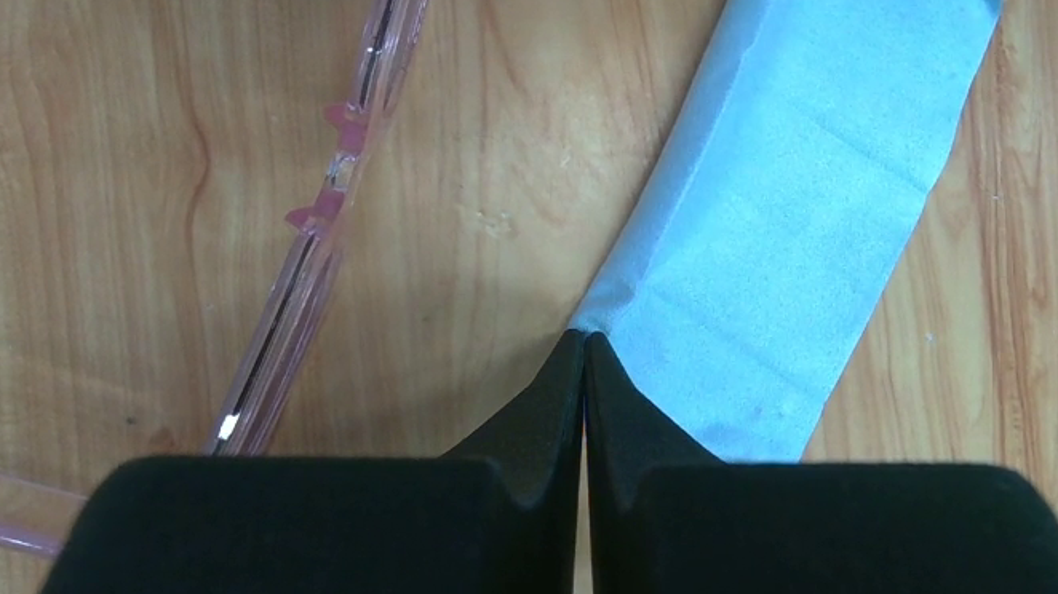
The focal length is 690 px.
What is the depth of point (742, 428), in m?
0.16
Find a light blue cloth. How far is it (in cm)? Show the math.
Position in the image: (739, 283)
Edge pixels: (679, 118), (913, 228)
Apparent size = √((913 - 679)² + (228 - 118)²) = 259 px
True size ≈ 6.3 cm
Distance = focal length · true size / apparent size = 690 · 6.3 / 259 = 16.8 cm
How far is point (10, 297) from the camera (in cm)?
13.6
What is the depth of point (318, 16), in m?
0.15
